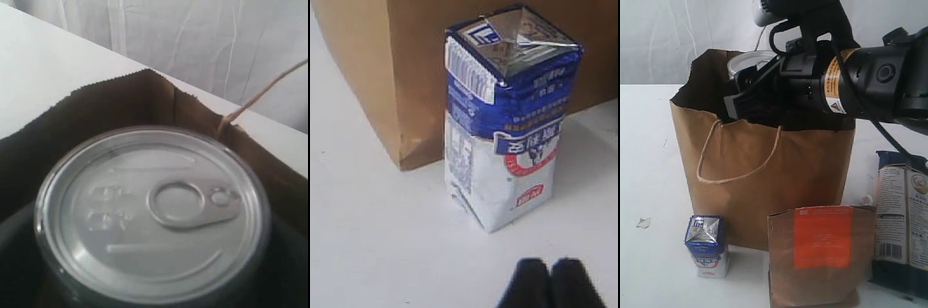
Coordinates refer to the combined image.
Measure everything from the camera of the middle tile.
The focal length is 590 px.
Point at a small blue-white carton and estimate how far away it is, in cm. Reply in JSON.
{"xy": [508, 117], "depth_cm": 24.6}
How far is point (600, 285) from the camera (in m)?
0.283
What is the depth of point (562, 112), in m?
0.269
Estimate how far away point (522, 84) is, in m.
0.237
